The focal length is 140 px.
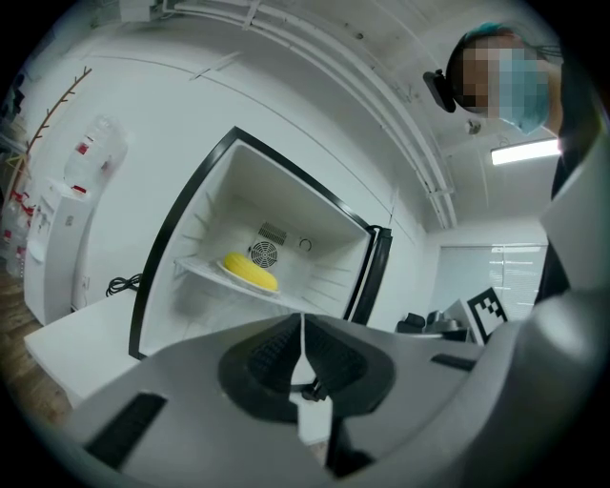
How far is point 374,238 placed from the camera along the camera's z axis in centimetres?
36.3

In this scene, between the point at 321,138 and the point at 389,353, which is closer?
the point at 389,353

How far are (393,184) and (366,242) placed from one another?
1631 millimetres

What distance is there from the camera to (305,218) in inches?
15.91

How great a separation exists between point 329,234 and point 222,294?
368 mm

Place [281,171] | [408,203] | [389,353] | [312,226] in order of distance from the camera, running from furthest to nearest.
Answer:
1. [408,203]
2. [312,226]
3. [281,171]
4. [389,353]

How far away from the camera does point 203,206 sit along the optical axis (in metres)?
0.221

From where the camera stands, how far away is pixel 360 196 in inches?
46.03

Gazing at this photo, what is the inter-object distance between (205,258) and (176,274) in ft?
0.469

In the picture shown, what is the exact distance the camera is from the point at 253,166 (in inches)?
10.18

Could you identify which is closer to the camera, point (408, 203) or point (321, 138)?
point (321, 138)

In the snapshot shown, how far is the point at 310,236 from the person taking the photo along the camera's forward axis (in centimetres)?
51.1

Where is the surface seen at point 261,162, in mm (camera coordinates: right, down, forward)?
(-81, -153, 244)

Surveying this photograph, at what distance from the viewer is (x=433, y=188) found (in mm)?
1520

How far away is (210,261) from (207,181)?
254 mm

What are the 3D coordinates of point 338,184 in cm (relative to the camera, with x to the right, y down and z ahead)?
(27.2, -47.3, 108.6)

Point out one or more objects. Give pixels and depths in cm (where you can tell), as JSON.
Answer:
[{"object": "water dispenser", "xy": [68, 229]}, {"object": "corn", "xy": [251, 271], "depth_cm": 28.7}]

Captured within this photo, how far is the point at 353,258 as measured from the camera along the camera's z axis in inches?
14.39
